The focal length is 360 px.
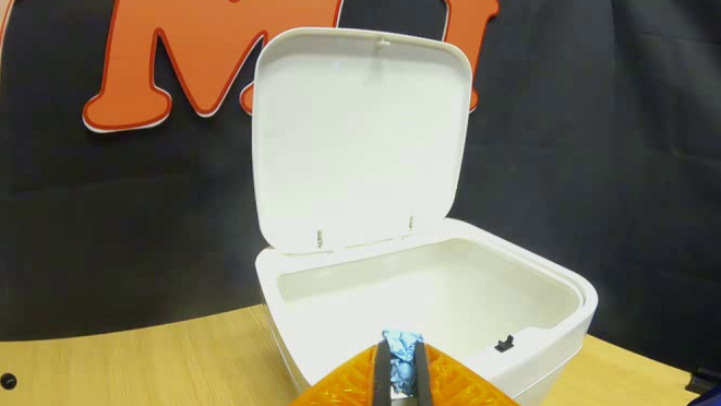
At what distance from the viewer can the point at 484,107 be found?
675 mm

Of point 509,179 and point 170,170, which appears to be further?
point 509,179

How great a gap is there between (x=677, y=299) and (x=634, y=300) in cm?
13.0

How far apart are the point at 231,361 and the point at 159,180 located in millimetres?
335

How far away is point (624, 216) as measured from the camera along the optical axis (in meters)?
0.59

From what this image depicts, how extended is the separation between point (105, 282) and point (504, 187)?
2.607ft

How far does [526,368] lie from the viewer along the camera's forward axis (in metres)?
0.17

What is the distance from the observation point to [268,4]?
16.50 inches

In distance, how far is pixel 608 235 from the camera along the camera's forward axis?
62.2 centimetres

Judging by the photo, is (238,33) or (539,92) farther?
(539,92)

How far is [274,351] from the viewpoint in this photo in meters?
0.52

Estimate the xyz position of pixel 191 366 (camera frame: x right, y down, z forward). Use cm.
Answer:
(-28.1, 29.7, 46.2)

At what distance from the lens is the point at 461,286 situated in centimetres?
34.5

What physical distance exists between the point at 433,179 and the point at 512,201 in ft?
1.53

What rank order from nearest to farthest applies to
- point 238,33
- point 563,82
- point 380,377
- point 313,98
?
point 380,377 → point 313,98 → point 238,33 → point 563,82

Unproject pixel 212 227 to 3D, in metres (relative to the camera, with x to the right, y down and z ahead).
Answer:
(-0.234, 0.044, 0.515)

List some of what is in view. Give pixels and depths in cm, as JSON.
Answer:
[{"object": "paper", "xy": [400, 346], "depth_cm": 14.5}]

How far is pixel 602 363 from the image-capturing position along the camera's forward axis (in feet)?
1.35
